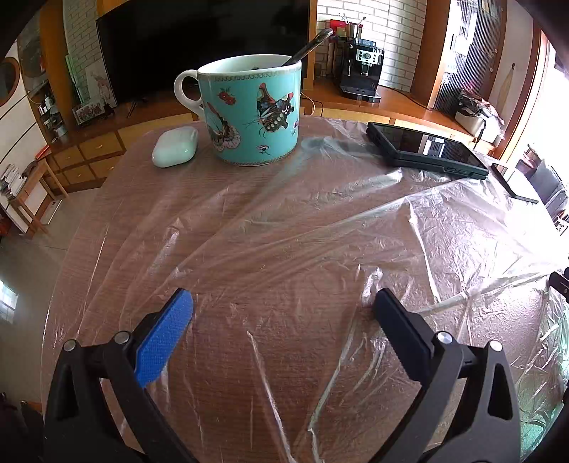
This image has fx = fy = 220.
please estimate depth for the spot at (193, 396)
around 0.080m
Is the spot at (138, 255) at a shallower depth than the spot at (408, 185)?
yes
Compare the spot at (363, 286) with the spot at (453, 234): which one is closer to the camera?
the spot at (363, 286)
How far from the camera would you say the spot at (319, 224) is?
around 0.140m
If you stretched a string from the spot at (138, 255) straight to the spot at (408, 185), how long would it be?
around 0.219m
